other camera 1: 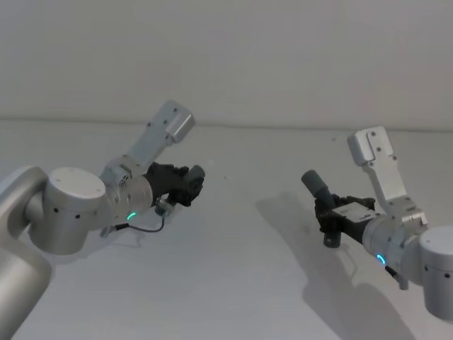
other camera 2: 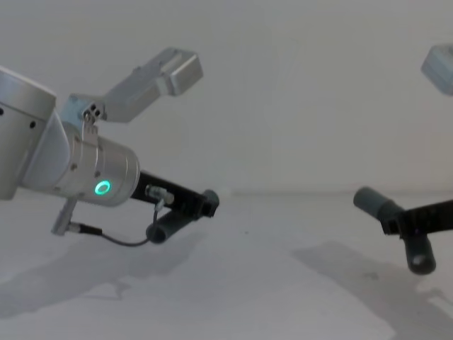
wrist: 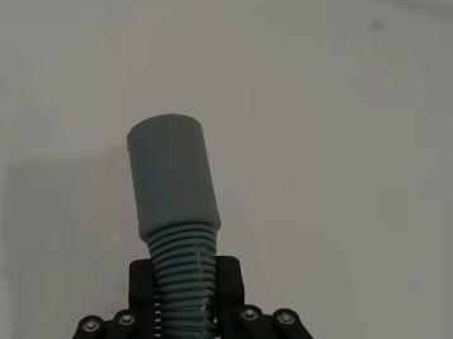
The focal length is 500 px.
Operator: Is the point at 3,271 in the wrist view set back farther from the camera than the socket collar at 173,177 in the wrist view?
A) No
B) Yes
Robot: B) Yes
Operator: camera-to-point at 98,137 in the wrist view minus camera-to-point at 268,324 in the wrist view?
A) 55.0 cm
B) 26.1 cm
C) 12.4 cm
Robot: C) 12.4 cm
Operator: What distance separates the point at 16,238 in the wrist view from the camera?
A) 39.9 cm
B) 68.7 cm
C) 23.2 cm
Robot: C) 23.2 cm
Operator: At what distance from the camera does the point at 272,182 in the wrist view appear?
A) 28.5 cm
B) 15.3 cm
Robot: A) 28.5 cm
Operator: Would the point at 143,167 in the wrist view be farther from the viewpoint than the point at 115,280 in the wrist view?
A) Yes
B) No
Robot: B) No
